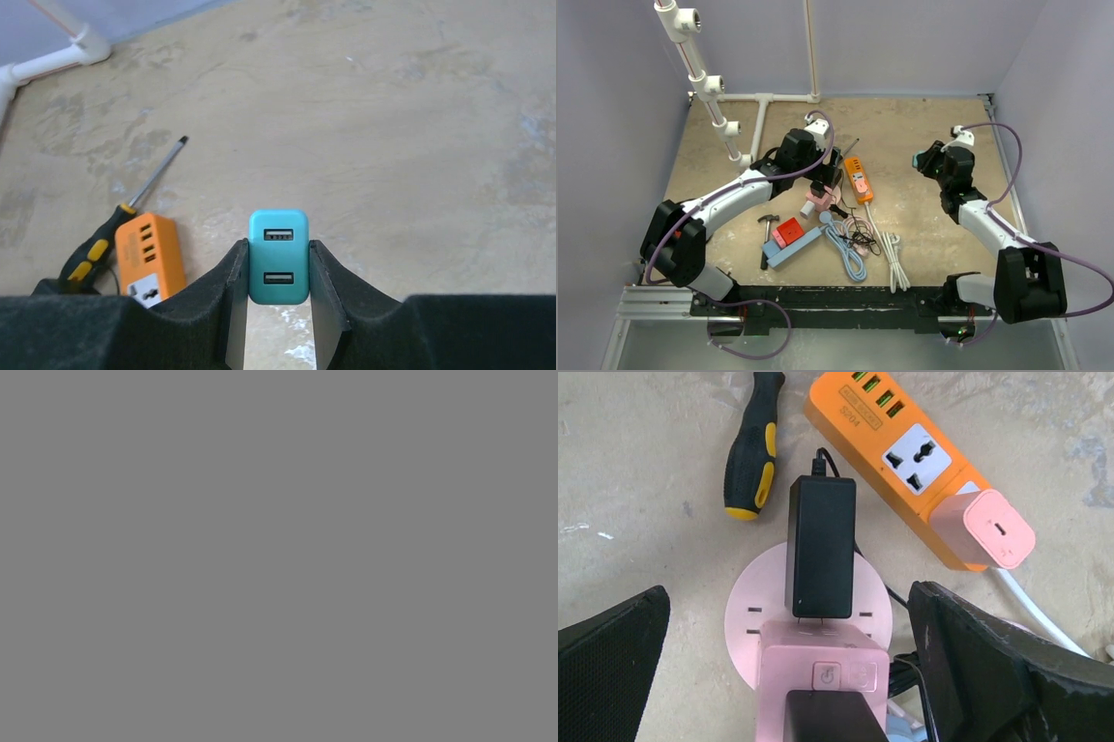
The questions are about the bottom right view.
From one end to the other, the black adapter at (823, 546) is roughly 69 mm.
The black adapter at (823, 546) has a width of 32 mm.
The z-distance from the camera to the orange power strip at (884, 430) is 256 mm.
